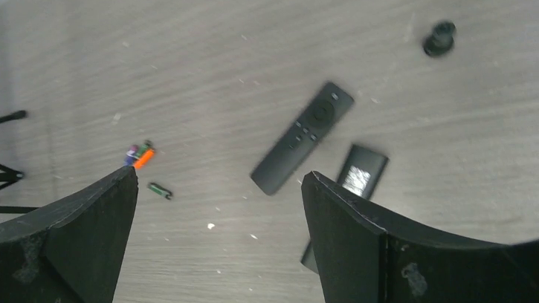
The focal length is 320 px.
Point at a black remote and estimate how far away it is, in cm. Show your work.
Pixel: (331, 102)
Opposite edges: (260, 188), (342, 90)
Size in pixels = sqrt((342 - 260)**2 + (188 - 90)**2) = 128 px
Actual size ~ 14.9 cm
Distance = focal length * actual size / size in pixels = 320 * 14.9 / 128 = 37.2 cm
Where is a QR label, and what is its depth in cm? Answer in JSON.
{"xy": [358, 177], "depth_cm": 34.2}
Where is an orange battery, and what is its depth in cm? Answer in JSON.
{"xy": [150, 152], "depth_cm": 49.0}
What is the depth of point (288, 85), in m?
0.39
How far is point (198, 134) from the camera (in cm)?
45.8
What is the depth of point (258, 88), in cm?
41.3
